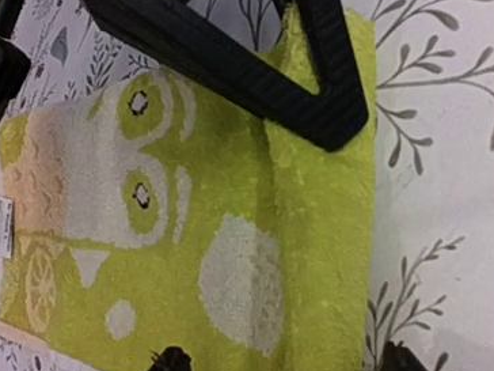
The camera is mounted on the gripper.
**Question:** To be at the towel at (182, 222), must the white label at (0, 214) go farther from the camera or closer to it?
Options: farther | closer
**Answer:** closer

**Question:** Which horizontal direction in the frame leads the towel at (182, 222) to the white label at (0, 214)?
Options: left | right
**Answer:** left

